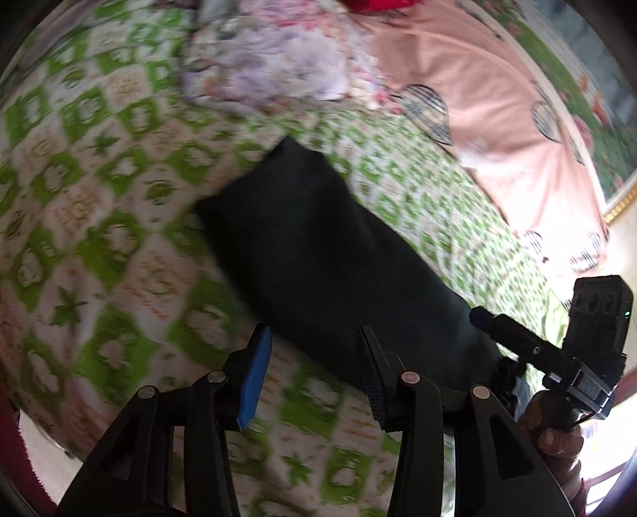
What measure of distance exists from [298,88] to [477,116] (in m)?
0.481

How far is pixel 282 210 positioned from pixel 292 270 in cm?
4.6

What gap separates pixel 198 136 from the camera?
0.628 ft

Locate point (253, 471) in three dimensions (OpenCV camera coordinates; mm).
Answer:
(-35, 121, 104)

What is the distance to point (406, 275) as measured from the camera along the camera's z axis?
0.676 ft

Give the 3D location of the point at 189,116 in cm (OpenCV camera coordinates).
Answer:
(-12.8, -15.5, 19.6)

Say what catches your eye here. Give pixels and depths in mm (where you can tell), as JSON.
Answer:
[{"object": "bed", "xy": [100, 223]}, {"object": "pants", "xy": [331, 255], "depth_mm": 179}]

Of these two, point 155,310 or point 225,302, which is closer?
point 155,310

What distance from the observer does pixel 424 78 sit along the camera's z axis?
0.418 m

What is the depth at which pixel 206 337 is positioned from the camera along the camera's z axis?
126 mm

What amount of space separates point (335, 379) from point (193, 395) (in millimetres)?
116

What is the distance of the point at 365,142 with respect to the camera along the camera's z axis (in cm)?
35.5

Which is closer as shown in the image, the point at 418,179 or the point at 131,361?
the point at 131,361

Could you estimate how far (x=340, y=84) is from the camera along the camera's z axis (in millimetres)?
342

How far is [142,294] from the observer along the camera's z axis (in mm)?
115

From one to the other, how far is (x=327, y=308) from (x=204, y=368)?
0.088 metres

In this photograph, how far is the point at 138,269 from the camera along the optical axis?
119mm

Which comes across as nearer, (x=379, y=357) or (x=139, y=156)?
(x=379, y=357)
